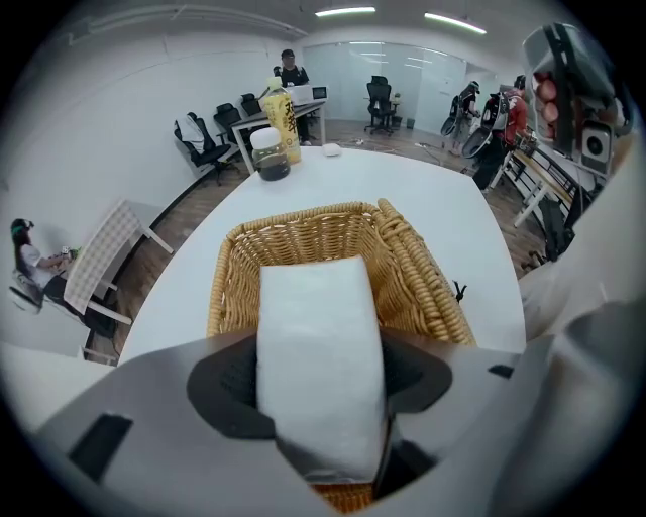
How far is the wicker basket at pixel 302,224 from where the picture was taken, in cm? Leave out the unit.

13

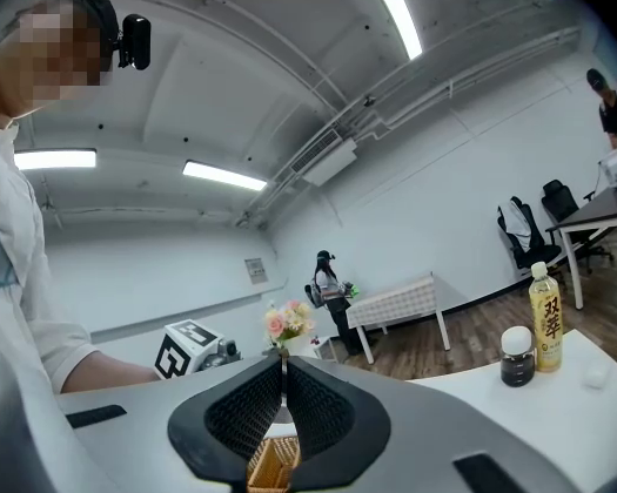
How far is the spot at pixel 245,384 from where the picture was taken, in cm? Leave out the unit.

6

